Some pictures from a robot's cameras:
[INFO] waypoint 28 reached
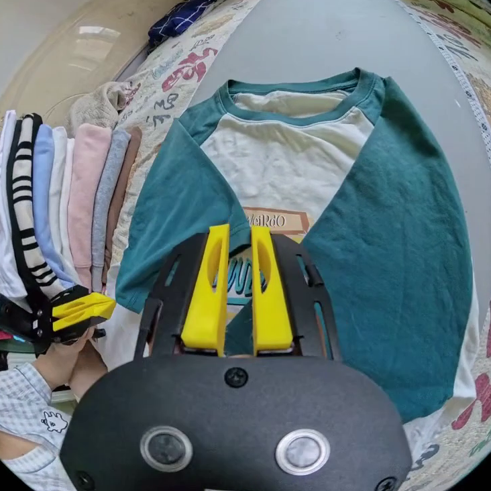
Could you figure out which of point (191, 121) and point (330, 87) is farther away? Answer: point (191, 121)
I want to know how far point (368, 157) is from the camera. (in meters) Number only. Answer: 0.156
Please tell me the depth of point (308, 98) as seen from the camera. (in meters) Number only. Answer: 0.191
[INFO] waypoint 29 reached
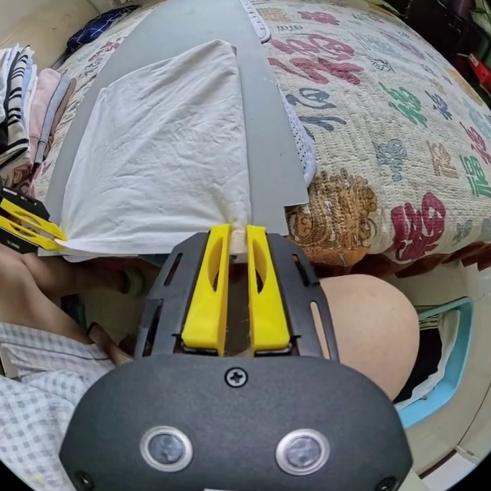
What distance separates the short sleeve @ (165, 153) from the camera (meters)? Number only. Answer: 0.225
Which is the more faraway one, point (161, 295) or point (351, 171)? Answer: point (351, 171)
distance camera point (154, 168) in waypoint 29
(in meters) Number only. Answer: 0.224
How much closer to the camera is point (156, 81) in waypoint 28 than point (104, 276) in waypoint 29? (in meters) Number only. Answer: 0.139
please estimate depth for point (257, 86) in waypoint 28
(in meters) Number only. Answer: 0.241
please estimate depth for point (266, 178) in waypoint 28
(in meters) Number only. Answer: 0.213
